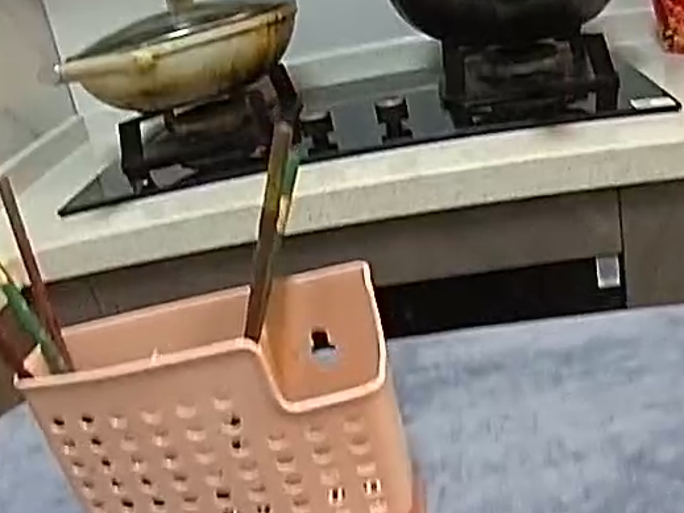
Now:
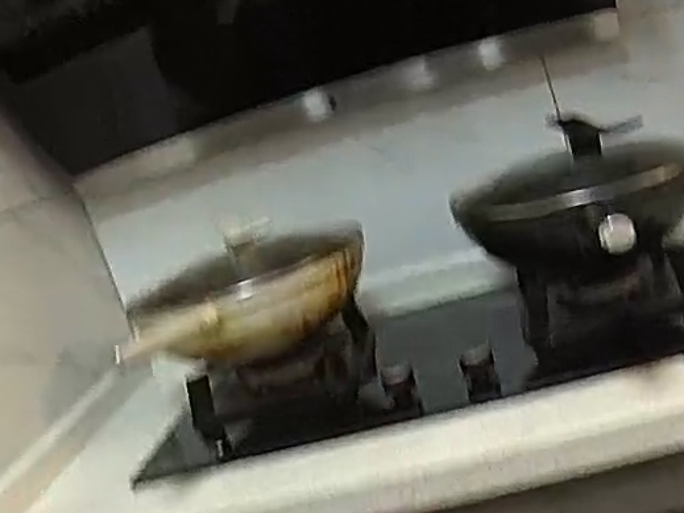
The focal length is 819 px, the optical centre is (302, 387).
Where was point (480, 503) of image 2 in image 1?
[384, 229]
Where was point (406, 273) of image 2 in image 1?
[340, 53]
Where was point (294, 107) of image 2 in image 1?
out of view
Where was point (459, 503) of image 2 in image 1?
[364, 227]
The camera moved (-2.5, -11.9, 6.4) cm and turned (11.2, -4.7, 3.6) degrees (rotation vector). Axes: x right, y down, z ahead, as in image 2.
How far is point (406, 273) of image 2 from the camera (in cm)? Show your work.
Match in image 1: (340, 53)
Lens distortion: too large to triangulate
Depth: about 129.6 cm
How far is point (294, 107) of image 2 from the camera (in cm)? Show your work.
Match in image 1: out of view, so can't triangulate
Depth: about 117.3 cm
